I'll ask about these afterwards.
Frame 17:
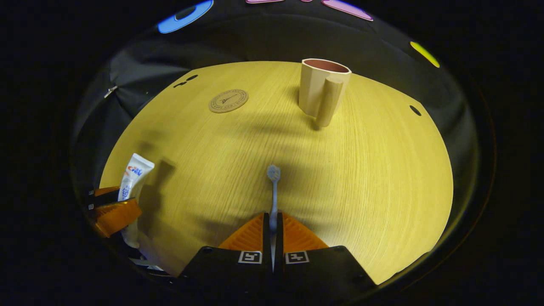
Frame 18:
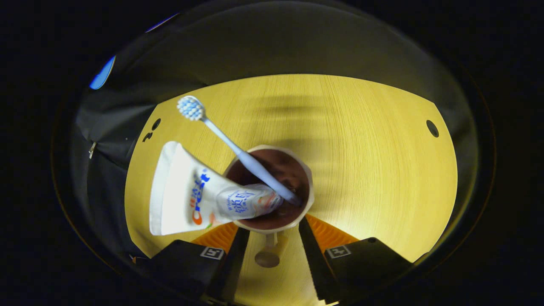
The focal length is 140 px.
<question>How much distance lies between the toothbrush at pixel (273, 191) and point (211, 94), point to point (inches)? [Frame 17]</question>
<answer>12.3 inches.</answer>
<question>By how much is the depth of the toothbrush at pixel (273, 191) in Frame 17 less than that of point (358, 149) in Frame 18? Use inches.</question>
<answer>1.1 inches.</answer>
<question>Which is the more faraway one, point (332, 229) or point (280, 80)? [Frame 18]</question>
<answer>Point (280, 80).</answer>
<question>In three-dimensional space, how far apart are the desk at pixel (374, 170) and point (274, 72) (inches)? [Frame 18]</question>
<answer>12.6 inches.</answer>
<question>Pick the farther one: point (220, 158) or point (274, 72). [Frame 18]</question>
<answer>Point (274, 72).</answer>
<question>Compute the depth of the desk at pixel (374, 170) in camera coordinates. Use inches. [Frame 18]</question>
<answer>6.9 inches.</answer>
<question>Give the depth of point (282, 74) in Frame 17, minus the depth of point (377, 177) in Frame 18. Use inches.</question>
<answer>6.2 inches.</answer>
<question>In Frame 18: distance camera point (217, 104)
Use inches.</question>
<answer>11.8 inches.</answer>
